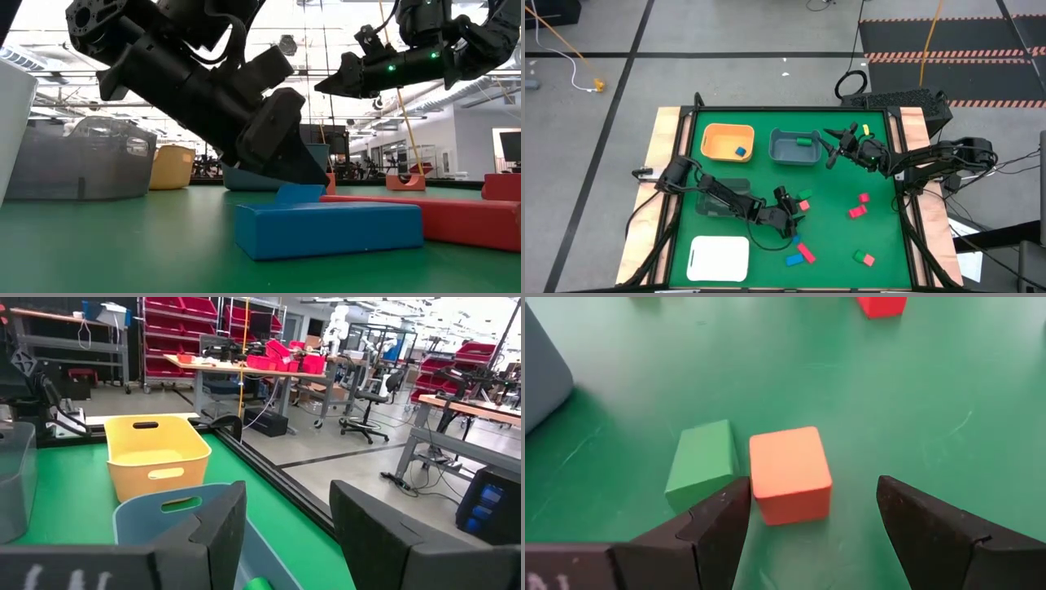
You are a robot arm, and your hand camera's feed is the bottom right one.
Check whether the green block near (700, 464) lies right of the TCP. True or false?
False.

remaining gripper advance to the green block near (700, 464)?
~0.5 inches.

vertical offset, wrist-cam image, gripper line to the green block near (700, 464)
Up by 0.3 inches.

